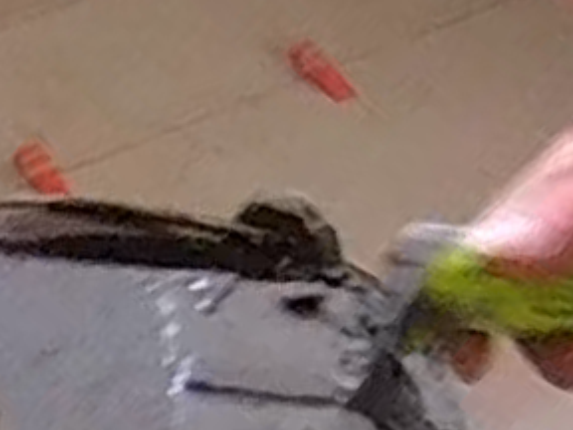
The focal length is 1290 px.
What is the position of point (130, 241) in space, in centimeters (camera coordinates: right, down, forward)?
(-7.7, 1.3, 64.2)

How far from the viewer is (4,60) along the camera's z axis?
3.951 feet

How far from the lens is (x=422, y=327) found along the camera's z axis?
1.337ft

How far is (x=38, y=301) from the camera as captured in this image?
1.422 ft

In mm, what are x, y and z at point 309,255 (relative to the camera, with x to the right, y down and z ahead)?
(10, 19, 617)

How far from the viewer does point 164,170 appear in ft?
3.777

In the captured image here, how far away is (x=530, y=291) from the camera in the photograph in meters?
0.391

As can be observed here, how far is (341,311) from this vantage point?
468 mm

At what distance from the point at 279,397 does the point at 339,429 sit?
0.022 meters

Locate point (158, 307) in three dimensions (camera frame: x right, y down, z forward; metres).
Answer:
(-0.044, 0.032, 0.448)

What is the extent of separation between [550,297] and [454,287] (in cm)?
2.7

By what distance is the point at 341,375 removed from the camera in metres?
0.440

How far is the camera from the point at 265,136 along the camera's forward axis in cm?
115.6

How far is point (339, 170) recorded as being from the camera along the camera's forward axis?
1.158 meters
